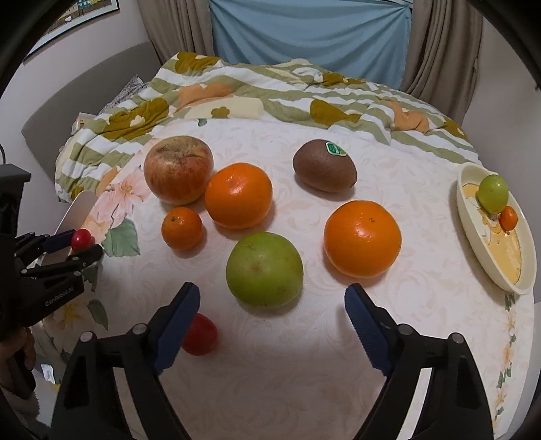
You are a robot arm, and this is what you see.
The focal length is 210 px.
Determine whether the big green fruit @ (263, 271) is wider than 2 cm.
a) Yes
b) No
a
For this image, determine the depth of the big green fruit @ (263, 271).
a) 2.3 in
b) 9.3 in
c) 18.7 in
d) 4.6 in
d
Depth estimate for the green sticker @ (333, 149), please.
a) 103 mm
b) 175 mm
b
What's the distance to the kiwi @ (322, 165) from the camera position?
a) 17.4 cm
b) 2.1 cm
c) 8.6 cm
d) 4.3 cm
a
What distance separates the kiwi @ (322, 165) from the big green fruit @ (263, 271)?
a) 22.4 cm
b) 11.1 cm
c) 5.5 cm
b
